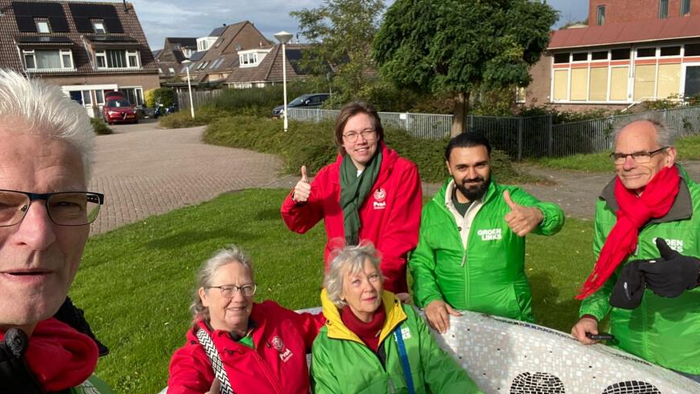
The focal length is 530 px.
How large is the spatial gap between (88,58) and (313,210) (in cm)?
4322

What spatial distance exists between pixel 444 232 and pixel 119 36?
148 ft

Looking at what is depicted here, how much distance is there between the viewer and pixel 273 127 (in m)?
19.1

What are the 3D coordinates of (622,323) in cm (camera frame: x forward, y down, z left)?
(282, 67, -146)

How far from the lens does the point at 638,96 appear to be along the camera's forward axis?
23.1 metres

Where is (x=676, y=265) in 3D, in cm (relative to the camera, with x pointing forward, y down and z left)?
(218, 28, -135)

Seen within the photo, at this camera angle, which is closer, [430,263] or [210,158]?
[430,263]

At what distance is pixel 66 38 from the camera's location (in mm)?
40259

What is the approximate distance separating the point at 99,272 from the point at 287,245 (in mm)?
2461

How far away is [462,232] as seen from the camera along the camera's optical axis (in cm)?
308

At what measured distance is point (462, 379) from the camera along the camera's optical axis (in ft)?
9.20

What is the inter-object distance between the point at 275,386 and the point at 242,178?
11356 mm

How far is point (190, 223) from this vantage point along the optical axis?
355 inches

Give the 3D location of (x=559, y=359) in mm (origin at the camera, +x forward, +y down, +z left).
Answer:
(3012, 925, -1198)

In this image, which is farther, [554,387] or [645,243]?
[554,387]

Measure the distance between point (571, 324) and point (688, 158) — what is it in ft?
38.1

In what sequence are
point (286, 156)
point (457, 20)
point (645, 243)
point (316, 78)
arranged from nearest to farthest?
point (645, 243) < point (457, 20) < point (286, 156) < point (316, 78)

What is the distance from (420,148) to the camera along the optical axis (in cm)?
1226

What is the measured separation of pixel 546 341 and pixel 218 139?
1919 cm

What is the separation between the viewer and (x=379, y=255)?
119 inches

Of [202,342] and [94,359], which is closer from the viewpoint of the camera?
[94,359]

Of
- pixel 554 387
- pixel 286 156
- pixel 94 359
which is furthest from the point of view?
pixel 286 156

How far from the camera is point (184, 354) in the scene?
2.61 metres
